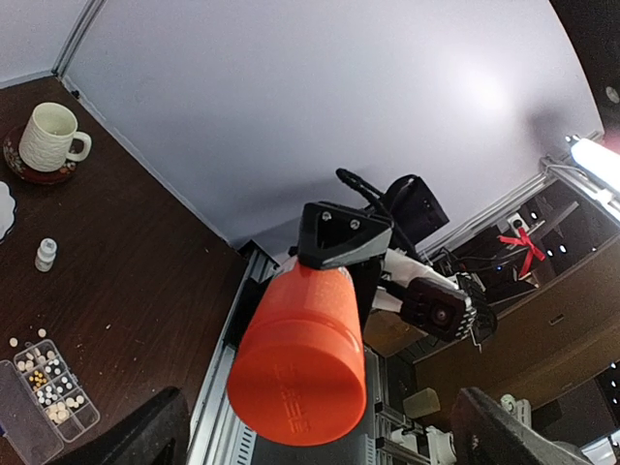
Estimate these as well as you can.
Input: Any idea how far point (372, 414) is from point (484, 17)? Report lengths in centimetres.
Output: 99.5 centimeters
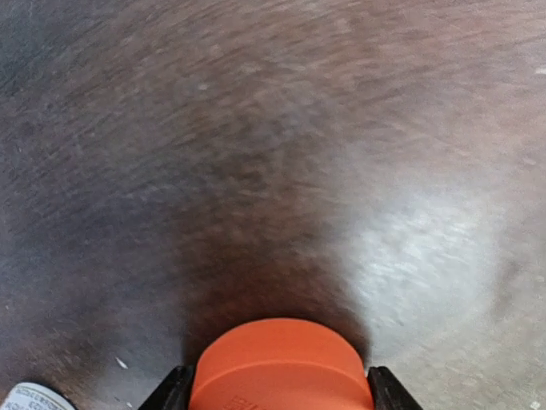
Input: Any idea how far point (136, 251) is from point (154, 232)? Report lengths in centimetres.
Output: 0.8 centimeters
